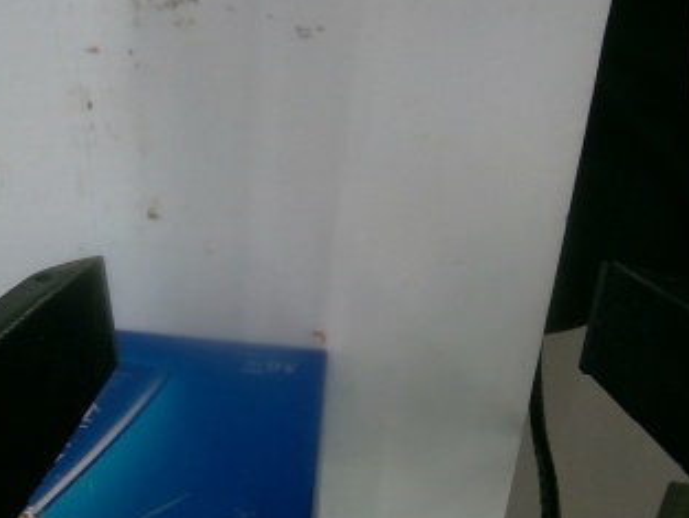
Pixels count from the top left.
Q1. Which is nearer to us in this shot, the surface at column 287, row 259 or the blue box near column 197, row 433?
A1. the blue box near column 197, row 433

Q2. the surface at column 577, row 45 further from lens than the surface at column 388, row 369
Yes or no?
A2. no

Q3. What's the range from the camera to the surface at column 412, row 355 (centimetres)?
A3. 32.9 centimeters

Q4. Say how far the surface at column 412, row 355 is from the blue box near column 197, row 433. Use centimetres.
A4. 15.4 centimeters

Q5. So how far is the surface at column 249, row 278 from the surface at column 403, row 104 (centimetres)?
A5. 14.4 centimeters

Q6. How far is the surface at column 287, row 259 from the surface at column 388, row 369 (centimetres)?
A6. 10.4 centimeters

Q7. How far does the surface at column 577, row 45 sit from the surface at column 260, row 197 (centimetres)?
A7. 19.6 centimeters

